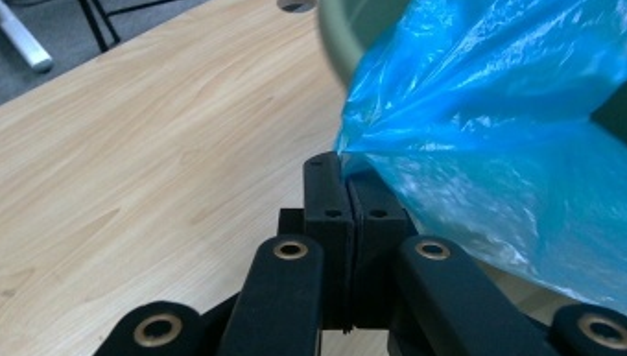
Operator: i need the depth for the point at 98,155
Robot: about 0.354 m
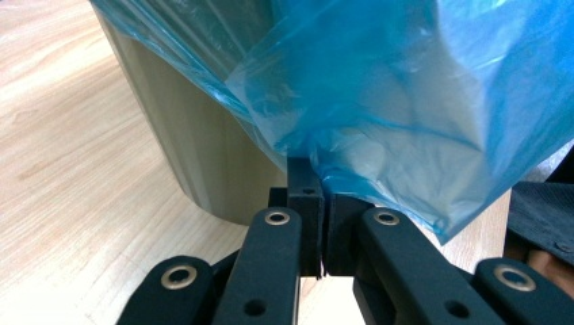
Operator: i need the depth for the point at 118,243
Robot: about 0.205 m
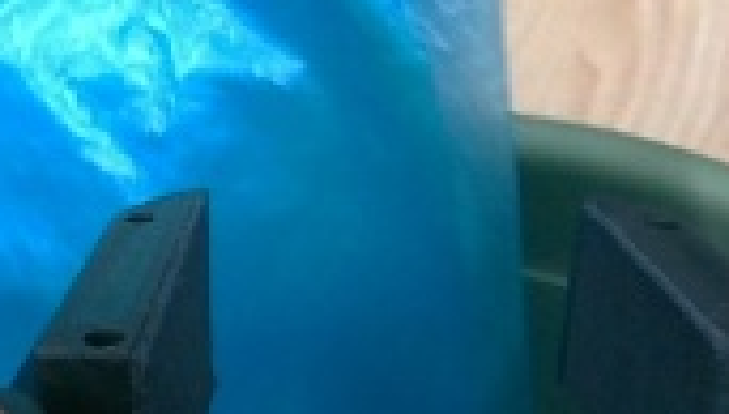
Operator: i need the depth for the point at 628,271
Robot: about 0.087 m
